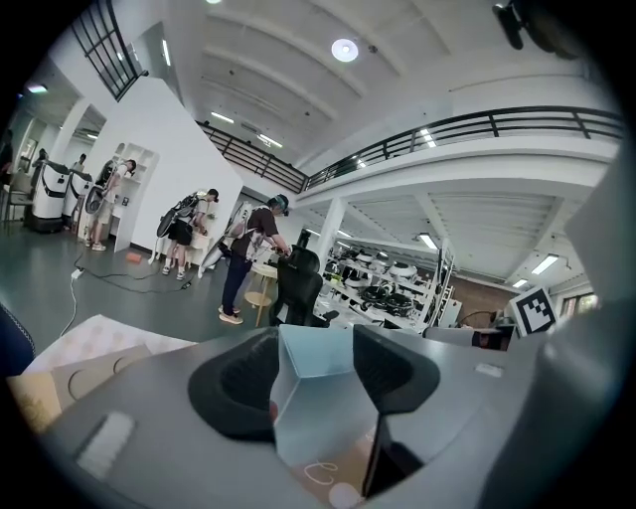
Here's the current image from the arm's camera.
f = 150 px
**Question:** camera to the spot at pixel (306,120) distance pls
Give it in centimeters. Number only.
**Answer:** 485

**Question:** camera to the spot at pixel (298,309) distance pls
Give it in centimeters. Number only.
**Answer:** 120

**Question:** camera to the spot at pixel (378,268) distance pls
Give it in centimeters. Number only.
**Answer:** 181

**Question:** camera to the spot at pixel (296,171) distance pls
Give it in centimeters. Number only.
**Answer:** 488

